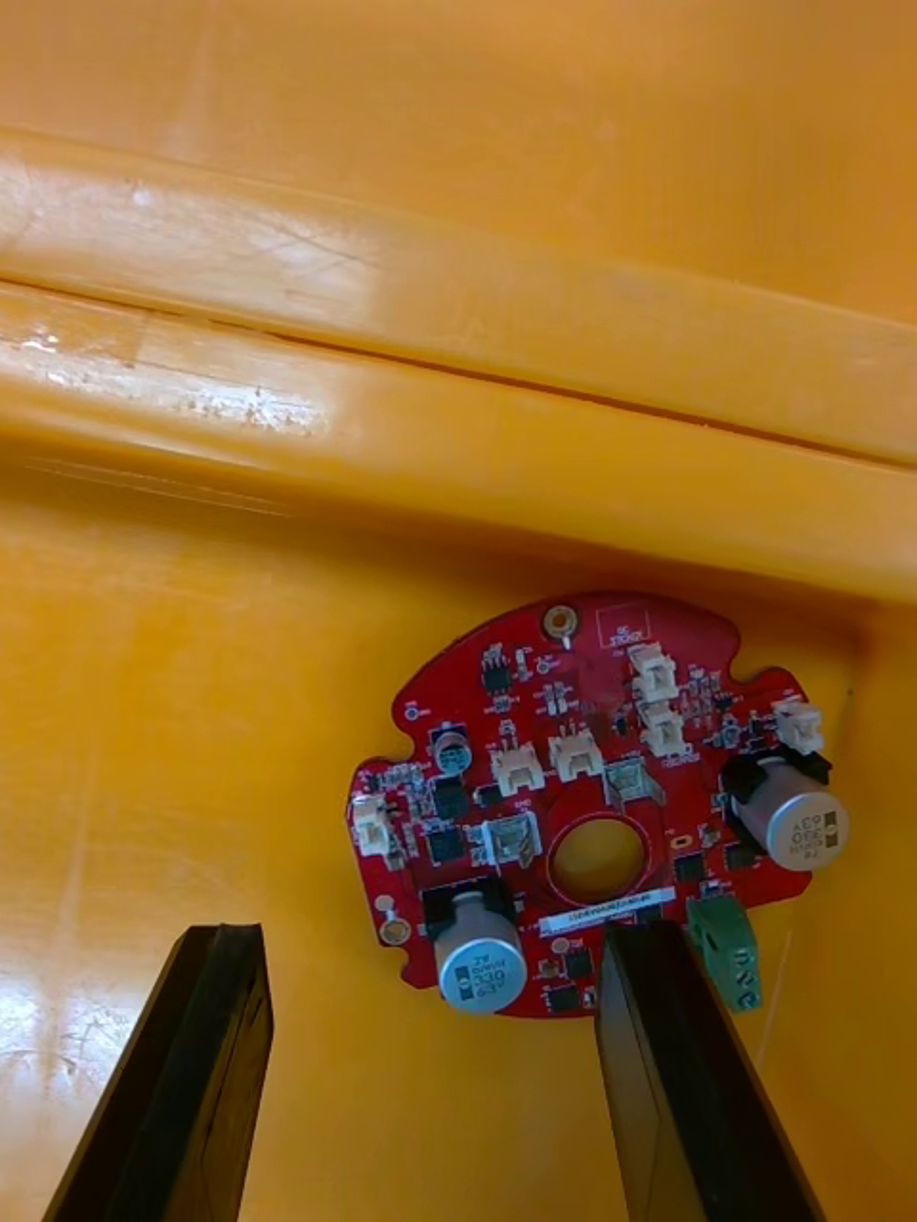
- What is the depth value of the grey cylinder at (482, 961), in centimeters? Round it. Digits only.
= 13
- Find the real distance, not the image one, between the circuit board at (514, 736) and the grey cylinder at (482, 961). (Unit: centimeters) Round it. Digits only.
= 4
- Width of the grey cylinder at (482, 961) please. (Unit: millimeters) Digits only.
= 15
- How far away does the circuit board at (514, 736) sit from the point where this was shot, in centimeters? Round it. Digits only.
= 14
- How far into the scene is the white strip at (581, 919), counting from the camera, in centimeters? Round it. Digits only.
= 15
